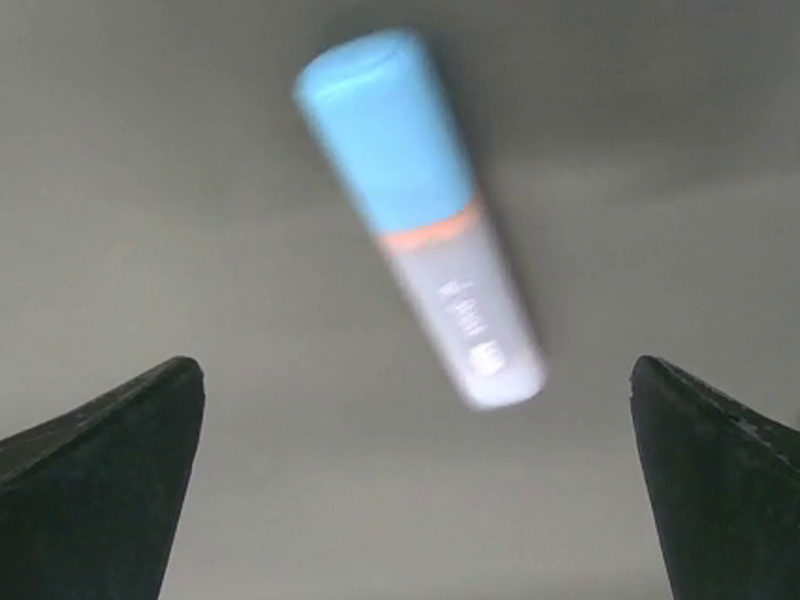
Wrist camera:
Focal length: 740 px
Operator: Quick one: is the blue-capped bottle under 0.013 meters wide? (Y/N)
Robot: N
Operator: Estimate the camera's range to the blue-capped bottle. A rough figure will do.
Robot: about 0.14 meters
